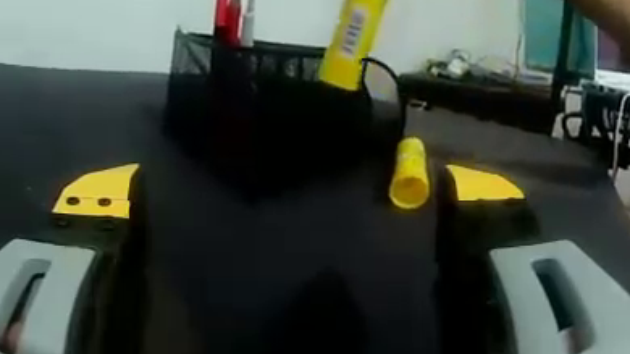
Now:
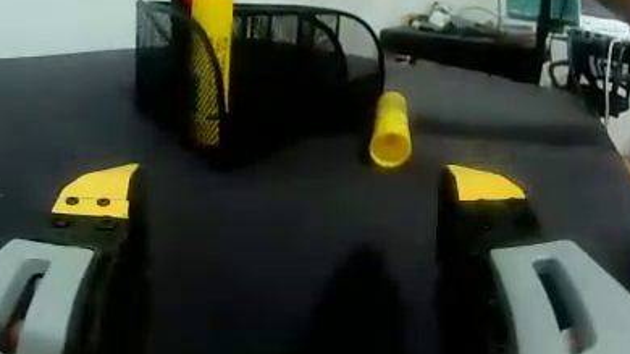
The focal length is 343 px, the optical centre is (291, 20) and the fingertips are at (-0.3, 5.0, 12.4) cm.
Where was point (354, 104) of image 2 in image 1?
[376, 147]
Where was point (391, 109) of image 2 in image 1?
[411, 153]
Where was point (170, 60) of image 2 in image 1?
[206, 89]
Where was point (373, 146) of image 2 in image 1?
[393, 188]
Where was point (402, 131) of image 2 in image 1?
[420, 174]
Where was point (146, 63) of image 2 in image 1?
[179, 90]
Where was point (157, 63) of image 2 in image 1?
[191, 91]
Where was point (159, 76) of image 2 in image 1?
[192, 103]
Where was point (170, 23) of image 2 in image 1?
[210, 55]
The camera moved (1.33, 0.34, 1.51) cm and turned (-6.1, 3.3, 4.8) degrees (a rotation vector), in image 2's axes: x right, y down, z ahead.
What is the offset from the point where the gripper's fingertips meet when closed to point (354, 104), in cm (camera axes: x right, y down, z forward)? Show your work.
Same point in image 1: (376, 147)
Lens distortion: small
With the camera's turn undone = (376, 147) rotated by (6.1, -3.3, -4.8) degrees = (361, 99)
Shift in x = 361 - 354 = 7 px, too small to triangulate
Depth ≈ 36.8 cm
Right of the camera ≈ 7.0 cm
Down from the camera ≈ 9.3 cm
Offset = (right, down, depth) - fingertips = (7.0, 9.3, 36.8) - (-0.3, 5.0, 12.4) = (7.3, 4.3, 24.4) cm
If I closed now, would that point be between the fingertips? no
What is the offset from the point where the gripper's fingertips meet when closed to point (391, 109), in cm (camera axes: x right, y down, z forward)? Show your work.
Same point in image 1: (411, 153)
Lens distortion: too large to triangulate
Depth ≈ 27.7 cm
Right of the camera ≈ 8.6 cm
Down from the camera ≈ 7.6 cm
Offset = (right, down, depth) - fingertips = (8.6, 7.6, 27.7) - (-0.3, 5.0, 12.4) = (8.9, 2.6, 15.3) cm
If I closed now, would that point be between the fingertips? no
